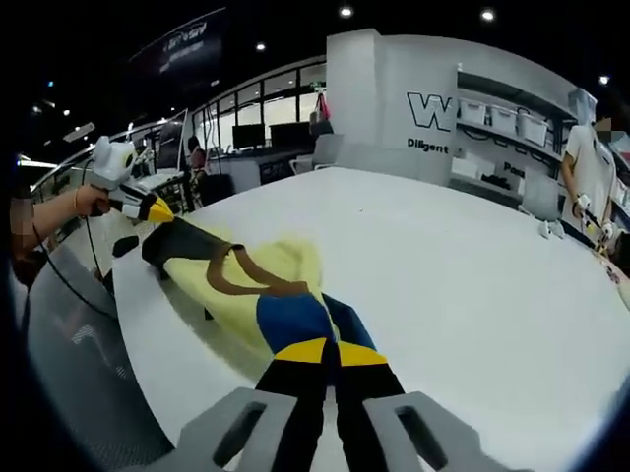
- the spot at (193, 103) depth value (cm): 392.4
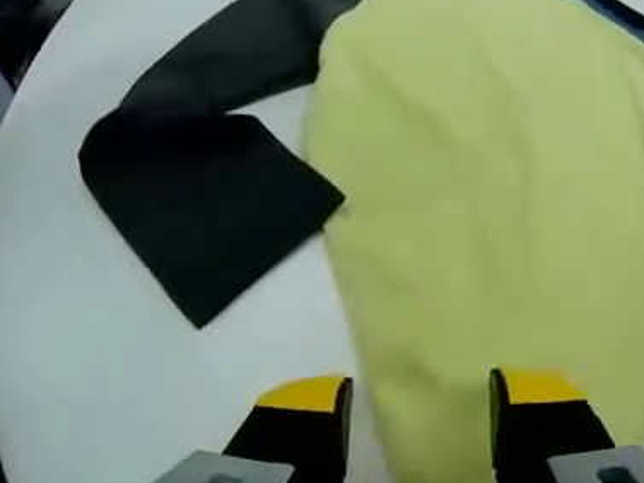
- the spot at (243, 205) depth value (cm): 16.7
